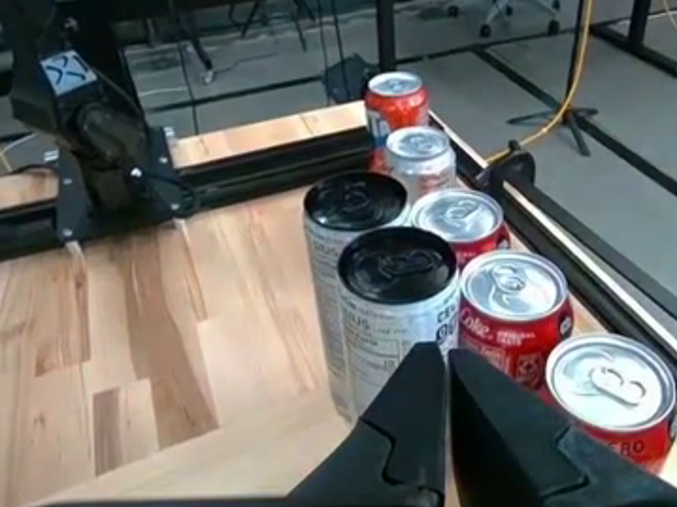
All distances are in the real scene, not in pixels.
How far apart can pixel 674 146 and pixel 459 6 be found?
5.938 ft

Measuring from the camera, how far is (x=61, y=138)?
23.34 inches

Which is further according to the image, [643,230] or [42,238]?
[643,230]

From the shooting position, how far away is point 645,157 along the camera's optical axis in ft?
7.399

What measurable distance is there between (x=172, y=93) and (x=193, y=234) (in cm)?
257.0

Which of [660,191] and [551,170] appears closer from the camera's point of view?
[660,191]

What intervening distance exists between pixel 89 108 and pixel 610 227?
1753mm

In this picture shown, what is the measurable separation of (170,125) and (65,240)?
2.233 m

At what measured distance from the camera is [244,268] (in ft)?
1.999

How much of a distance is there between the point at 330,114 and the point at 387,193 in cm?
56.7

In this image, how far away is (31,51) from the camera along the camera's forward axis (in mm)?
559

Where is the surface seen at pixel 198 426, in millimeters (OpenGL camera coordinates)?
(-102, -129, -464)

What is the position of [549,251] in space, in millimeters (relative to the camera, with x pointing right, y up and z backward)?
(201, 2, -564)

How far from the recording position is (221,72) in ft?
10.483

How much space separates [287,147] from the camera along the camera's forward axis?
76.1cm

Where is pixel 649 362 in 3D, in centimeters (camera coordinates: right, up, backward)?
(13.8, -4.8, -25.8)

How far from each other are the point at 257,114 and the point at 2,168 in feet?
3.398

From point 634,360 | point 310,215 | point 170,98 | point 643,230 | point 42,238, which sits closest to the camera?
point 634,360

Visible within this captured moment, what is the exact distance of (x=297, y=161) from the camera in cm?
74.0

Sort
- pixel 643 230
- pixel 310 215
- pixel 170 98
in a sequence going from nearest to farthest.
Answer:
1. pixel 310 215
2. pixel 643 230
3. pixel 170 98

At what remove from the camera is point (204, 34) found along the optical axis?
361.9cm

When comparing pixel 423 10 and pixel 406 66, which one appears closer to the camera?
pixel 406 66

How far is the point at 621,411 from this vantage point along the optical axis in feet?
0.786
